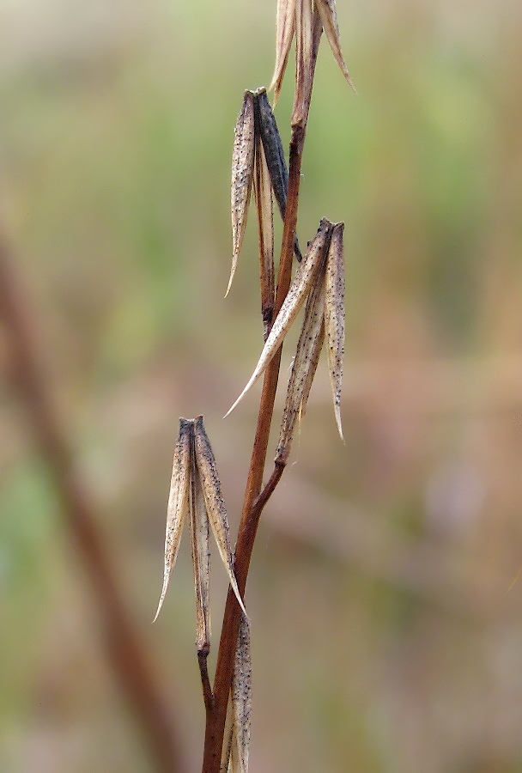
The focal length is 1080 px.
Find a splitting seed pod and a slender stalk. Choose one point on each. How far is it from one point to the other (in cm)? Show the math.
Splitting seed pod: at (314, 339), depth ≈ 4.1 cm
Slender stalk: at (258, 469), depth ≈ 4.1 cm
Difference across the image ≈ 0.5 cm
Depth difference = 4.1 - 4.1 = 0.0 cm
Total distance = √(difference across the image² + depth difference²) = √(0.5² + 0.0²) = 0.5 cm
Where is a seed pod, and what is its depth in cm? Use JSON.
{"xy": [200, 556], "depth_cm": 4.2}
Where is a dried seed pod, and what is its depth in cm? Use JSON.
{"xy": [335, 317], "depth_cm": 4.0}
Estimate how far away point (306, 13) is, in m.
0.039
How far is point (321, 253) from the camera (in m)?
0.040
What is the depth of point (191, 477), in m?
0.042
